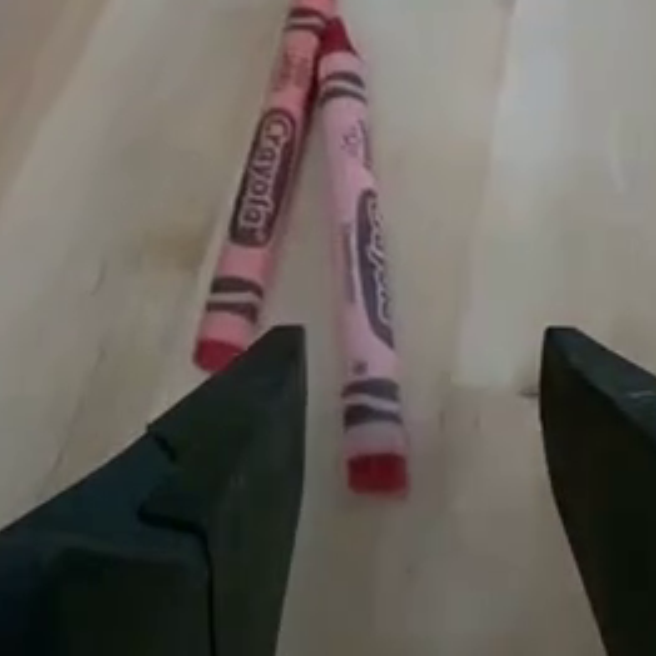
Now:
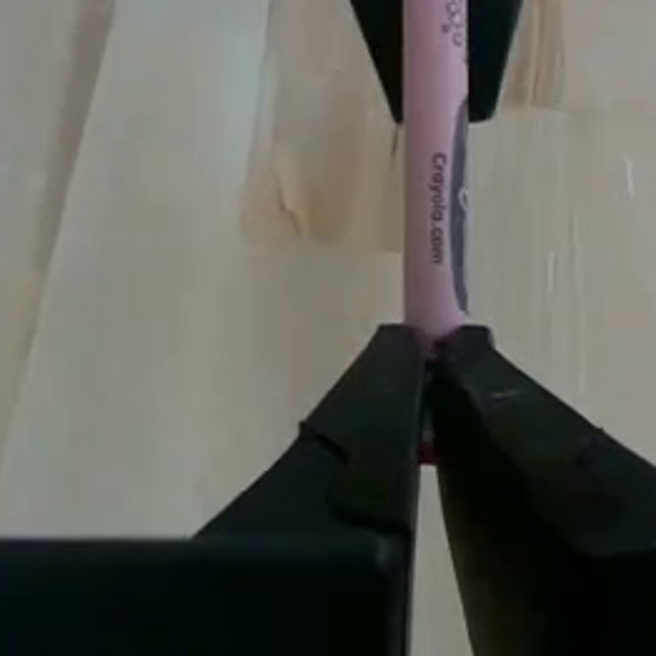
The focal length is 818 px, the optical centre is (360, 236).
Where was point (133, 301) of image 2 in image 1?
[624, 34]
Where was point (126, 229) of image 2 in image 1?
out of view
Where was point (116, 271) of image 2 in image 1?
[597, 5]
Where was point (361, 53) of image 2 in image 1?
out of view
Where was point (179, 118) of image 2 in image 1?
out of view
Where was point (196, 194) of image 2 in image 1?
out of view
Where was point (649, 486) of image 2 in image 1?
on the gripper
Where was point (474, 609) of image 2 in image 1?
on the gripper
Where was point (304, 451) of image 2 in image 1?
on the gripper
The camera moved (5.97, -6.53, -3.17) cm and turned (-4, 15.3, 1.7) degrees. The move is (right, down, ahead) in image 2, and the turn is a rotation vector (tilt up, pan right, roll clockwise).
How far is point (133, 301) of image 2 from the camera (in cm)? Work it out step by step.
In image 1: (624, 34)
Lens distortion: small
Corrected for the turn = (624, 34) rotated by (4, -15.3, -1.7) degrees = (393, -21)
Disparity in y = -21 − 301 = -322 px
Pixels from centre = -21 − 236 = -257 px
Depth = (focal length × move down − pixels from centre × move ahead) / disparity = (818 × (-6.53) − (-257) × (-3.17)) / (-322) = (-5341.54 − 814.69) / (-322) = -6156.23 / (-322) = 19.1 cm
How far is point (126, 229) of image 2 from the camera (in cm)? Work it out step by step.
In image 1: out of view, so can't triangulate
Estimated depth ≈ 19.9 cm
